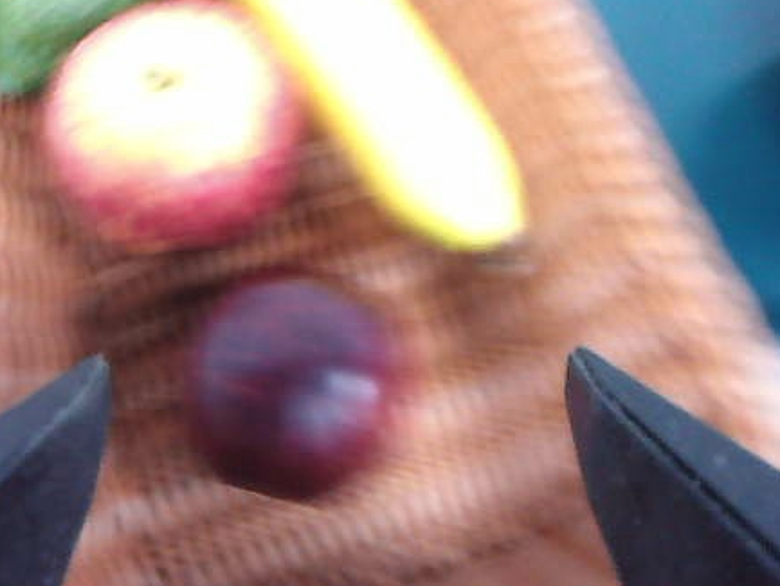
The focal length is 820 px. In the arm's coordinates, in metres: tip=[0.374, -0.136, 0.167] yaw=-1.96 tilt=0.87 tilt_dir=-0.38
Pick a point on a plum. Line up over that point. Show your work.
Plum: at (292, 386)
Going straight down, the gripper lands at: (352, 475)
Gap right in the picture ≈ -0.013 m
Gap up in the picture ≈ 0.016 m
Picture right, in the arm's axes = (cos(yaw), sin(yaw)) = (cos(-1.96), sin(-1.96)) = (-0.379, -0.925)
Picture up, in the arm's axes = (-sin(yaw), cos(yaw)) = (0.925, -0.379)
Move = gap right × picture right + gap up × picture up = -0.013 × (-0.379, -0.925) + 0.016 × (0.925, -0.379) = (0.020, 0.006) m
New position = tip + move = (0.374, -0.136) + (0.020, 0.006) = (0.394, -0.130) m
Length of the move = √(0.020² + 0.006²) = 0.021 m
Lined up already (within 0.02 m)? 0.021 ≥ 0.02, so no
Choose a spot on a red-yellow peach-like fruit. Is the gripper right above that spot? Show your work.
Red-yellow peach-like fruit: at (168, 116)
Going straight down, the gripper lands at: (352, 475)
Gap right in the picture ≈ -0.045 m
Gap up in the picture ≈ 0.082 m
Picture right, in the arm's axes = (cos(yaw), sin(yaw)) = (cos(-1.96), sin(-1.96)) = (-0.379, -0.925)
Picture up, in the arm's axes = (-sin(yaw), cos(yaw)) = (0.925, -0.379)
Move = gap right × picture right + gap up × picture up = -0.045 × (-0.379, -0.925) + 0.082 × (0.925, -0.379) = (0.093, 0.011) m
New position = tip + move = (0.374, -0.136) + (0.093, 0.011) = (0.467, -0.125) m
Length of the move = √(0.093² + 0.011²) = 0.094 m
Lined up (within 0.02 m)? 0.094 ≥ 0.02, so no
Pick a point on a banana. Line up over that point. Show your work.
Banana: at (310, 17)
Going straight down, the gripper lands at: (352, 475)
Gap right in the picture ≈ -0.011 m
Gap up in the picture ≈ 0.129 m
Picture right, in the arm's axes = (cos(yaw), sin(yaw)) = (cos(-1.96), sin(-1.96)) = (-0.379, -0.925)
Picture up, in the arm's axes = (-sin(yaw), cos(yaw)) = (0.925, -0.379)
Move = gap right × picture right + gap up × picture up = -0.011 × (-0.379, -0.925) + 0.129 × (0.925, -0.379) = (0.123, -0.039) m
New position = tip + move = (0.374, -0.136) + (0.123, -0.039) = (0.497, -0.175) m
Length of the move = √(0.123² + (-0.039)²) = 0.129 m
Lined up already (within 0.02 m)? 0.129 ≥ 0.02, so no
